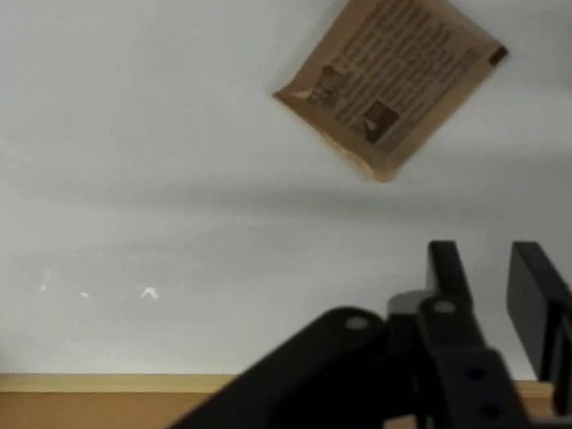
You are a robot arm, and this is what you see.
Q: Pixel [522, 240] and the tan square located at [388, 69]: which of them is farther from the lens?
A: Pixel [522, 240]
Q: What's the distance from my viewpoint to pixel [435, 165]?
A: Roughly 21 centimeters
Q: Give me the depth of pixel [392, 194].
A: Roughly 22 centimeters
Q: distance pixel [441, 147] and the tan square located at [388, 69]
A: Roughly 4 centimeters
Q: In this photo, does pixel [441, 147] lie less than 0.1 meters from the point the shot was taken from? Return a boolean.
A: False
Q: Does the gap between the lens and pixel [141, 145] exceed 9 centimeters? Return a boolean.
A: True
